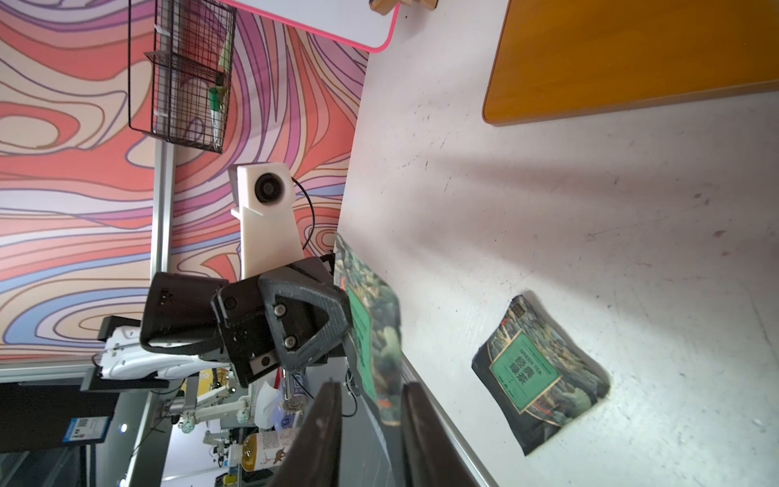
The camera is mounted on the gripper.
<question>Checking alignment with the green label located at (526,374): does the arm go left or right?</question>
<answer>Right.</answer>
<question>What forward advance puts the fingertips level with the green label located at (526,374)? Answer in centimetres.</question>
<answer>8.5 centimetres.</answer>
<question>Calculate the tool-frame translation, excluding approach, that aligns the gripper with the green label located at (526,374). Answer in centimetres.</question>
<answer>11.5 centimetres to the right; 9.1 centimetres down.</answer>
